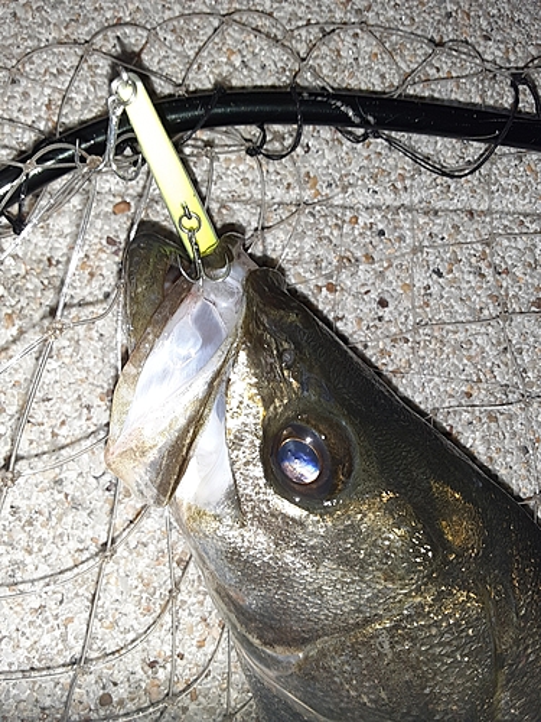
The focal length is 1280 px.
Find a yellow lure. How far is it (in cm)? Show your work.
Pixel: (166, 166)
Edge pixels: (123, 75), (207, 254)
Size in pixels = sqrt((207 - 123)^2 + (254 - 75)^2) = 198 px
Real size ≈ 7.0 cm
Depth = focal length * real size / size in pixels = 1280 * 7.0 / 198 = 45.3 cm
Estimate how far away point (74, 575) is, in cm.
58.2
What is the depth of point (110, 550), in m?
0.57
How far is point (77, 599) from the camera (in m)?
0.59
